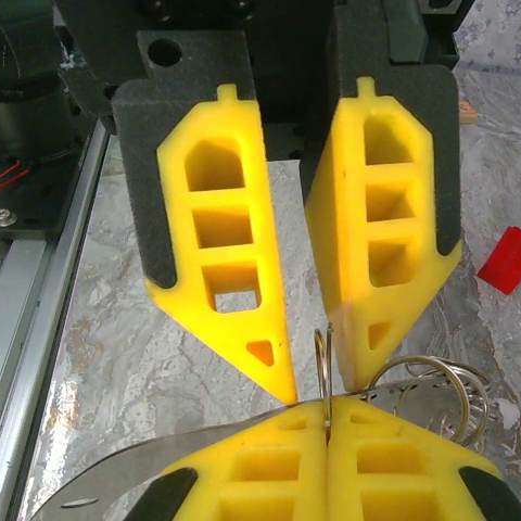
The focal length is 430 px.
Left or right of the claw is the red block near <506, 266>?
Right.
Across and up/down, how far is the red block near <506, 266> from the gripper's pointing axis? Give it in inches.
Right by 6.1 in, down by 3.3 in.
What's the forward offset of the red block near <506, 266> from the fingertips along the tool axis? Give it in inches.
Approx. 9.9 in.
